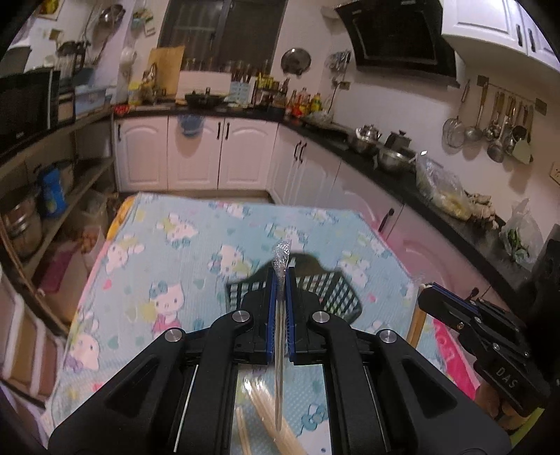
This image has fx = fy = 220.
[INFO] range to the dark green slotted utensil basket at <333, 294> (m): 0.318
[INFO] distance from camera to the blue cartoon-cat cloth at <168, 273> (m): 0.378
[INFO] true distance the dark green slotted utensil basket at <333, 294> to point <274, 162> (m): 1.444
